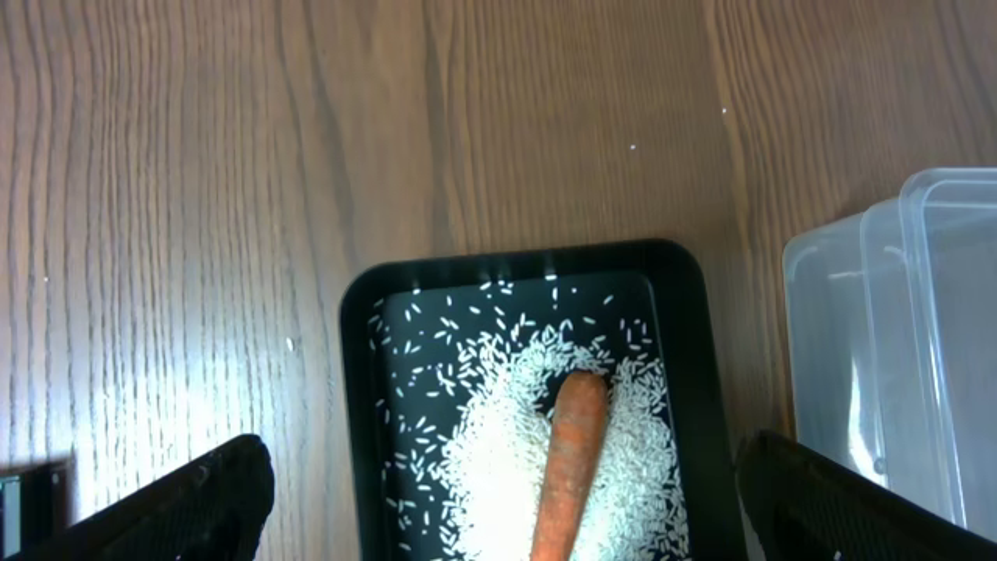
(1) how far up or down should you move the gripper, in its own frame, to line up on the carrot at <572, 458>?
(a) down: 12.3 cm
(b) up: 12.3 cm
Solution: a
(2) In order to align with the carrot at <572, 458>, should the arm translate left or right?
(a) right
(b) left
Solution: a
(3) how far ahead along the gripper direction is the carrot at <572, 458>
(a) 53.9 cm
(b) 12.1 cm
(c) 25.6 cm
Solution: b
